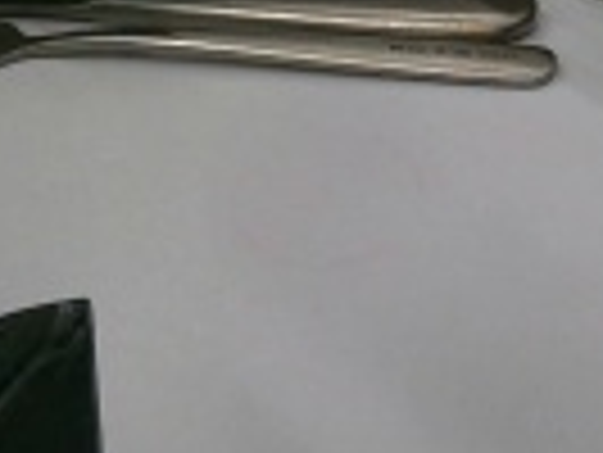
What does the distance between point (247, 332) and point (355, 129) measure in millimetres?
59

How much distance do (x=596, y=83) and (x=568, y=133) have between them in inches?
0.71

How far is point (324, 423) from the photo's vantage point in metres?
0.162

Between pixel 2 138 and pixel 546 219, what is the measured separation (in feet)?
0.406

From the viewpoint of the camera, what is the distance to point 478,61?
22.1 centimetres

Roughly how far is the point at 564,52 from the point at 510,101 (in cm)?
2.2

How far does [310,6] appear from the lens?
0.243m

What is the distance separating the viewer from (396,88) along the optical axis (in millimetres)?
224

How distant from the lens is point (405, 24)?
0.236 m

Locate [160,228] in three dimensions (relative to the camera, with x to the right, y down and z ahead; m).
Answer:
(-0.028, 0.001, 0.201)

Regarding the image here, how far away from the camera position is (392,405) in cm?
16.2

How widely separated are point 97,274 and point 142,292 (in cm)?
1.1

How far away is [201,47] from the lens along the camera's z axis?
0.789 ft

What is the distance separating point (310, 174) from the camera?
207 millimetres

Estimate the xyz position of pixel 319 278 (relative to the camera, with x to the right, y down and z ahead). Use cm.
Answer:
(0.4, 1.0, 18.5)

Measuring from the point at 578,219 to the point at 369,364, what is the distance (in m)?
0.051

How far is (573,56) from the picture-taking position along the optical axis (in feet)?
0.729

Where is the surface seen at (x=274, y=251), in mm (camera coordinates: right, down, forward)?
(-5, 5, 192)
